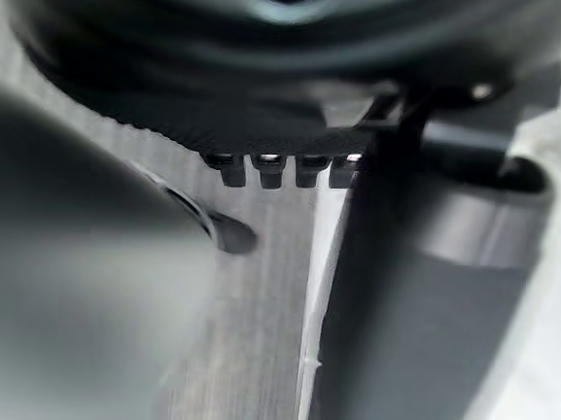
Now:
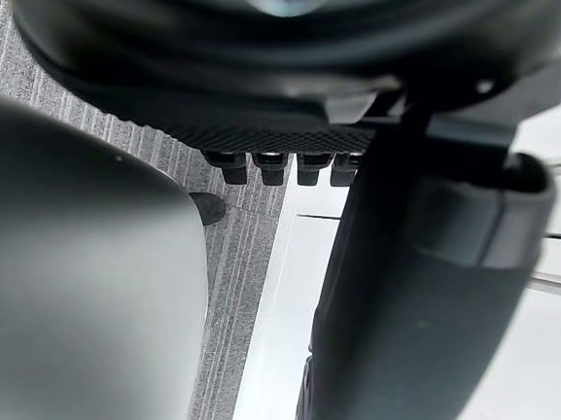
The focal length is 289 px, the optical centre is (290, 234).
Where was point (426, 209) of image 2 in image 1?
on the gripper
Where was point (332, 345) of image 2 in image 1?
on the gripper
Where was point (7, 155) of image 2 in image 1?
on the gripper
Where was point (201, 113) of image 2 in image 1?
on the gripper
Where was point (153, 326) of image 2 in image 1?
hidden
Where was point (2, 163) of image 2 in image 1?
on the gripper
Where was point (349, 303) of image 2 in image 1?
on the gripper
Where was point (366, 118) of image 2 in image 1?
on the gripper
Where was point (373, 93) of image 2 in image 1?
on the gripper
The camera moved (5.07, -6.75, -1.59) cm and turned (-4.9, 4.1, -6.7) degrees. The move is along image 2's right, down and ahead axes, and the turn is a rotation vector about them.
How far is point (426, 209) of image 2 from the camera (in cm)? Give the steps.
In image 1: it moves with the camera, so can't triangulate
Estimated depth ≈ 4.3 cm
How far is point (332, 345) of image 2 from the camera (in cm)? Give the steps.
In image 1: it moves with the camera, so can't triangulate
Estimated depth ≈ 5.7 cm
